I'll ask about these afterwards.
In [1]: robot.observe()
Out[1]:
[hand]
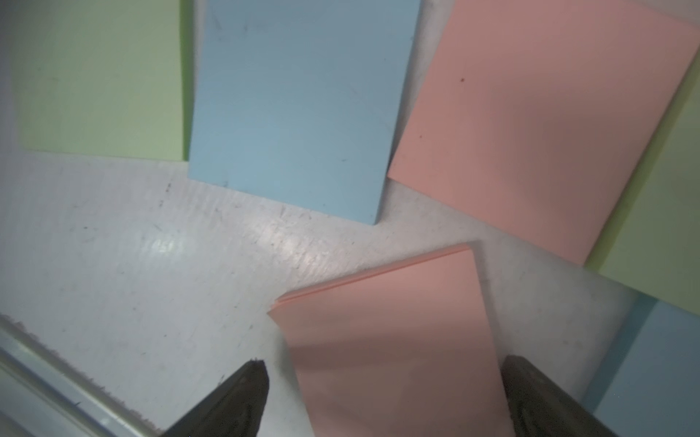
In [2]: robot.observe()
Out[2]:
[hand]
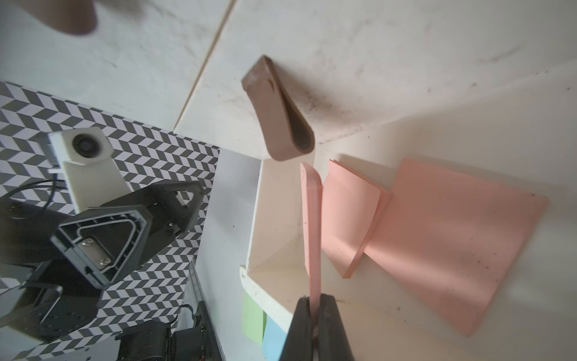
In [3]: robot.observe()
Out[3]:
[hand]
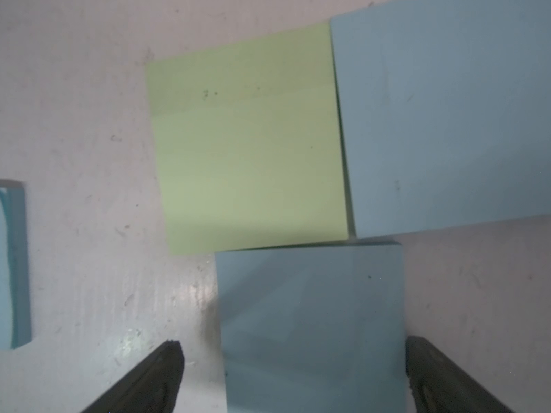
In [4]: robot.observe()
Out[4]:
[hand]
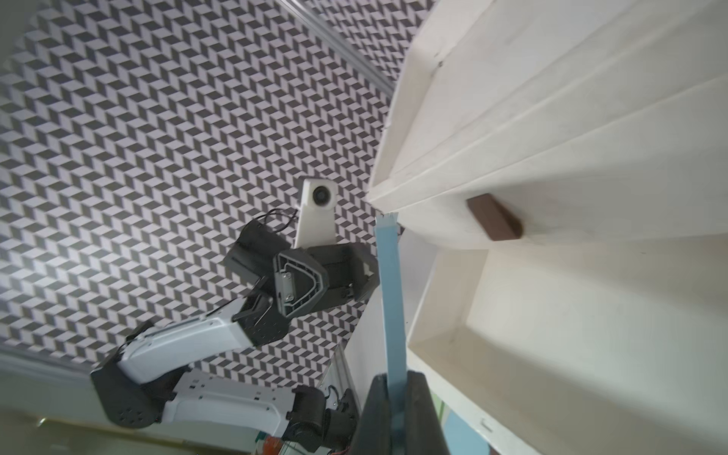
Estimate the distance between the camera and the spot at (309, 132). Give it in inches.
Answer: about 27.1 in
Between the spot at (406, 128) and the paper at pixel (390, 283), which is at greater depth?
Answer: the spot at (406, 128)
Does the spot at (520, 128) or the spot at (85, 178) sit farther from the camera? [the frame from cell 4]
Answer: the spot at (85, 178)
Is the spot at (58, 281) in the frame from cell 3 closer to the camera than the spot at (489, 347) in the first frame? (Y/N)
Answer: N
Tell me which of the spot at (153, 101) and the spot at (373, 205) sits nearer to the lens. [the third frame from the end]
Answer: the spot at (153, 101)
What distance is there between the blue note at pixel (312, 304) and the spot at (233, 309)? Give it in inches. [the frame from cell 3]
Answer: about 1.3 in
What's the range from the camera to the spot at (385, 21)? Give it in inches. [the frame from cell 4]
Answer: about 21.9 in
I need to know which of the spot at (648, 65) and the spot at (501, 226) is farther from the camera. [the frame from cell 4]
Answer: the spot at (501, 226)
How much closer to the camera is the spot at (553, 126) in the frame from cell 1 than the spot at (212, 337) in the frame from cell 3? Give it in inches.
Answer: 0.8 in
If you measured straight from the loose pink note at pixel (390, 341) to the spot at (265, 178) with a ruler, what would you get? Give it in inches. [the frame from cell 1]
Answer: about 3.0 in
